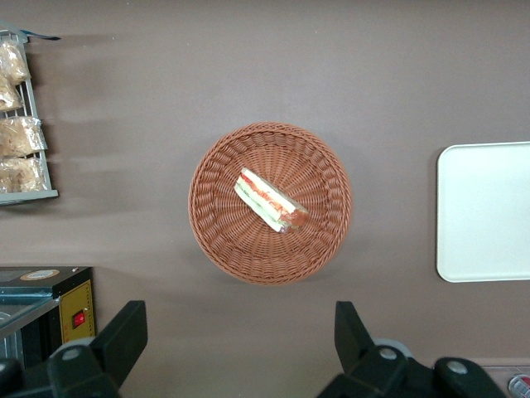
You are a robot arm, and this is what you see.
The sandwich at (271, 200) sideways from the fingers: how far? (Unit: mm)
It's 21 mm right.
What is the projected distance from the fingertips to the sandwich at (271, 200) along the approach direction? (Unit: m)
The sandwich at (271, 200): 0.366 m.
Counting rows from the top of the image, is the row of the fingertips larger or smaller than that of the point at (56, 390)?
The row number is smaller for the fingertips.
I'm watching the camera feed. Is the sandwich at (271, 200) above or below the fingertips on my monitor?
In the picture, the sandwich at (271, 200) is above the fingertips.
